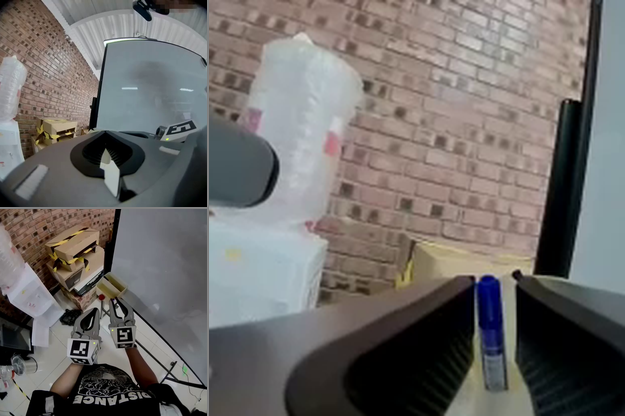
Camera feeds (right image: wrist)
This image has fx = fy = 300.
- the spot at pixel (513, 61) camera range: 109.2 cm.
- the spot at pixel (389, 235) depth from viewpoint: 106.4 cm.
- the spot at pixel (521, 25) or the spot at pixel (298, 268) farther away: The spot at pixel (521, 25).
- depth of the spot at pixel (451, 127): 107.5 cm.
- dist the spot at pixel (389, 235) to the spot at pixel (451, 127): 43.9 cm.
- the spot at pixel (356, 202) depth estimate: 104.3 cm.
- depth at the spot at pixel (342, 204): 103.7 cm.
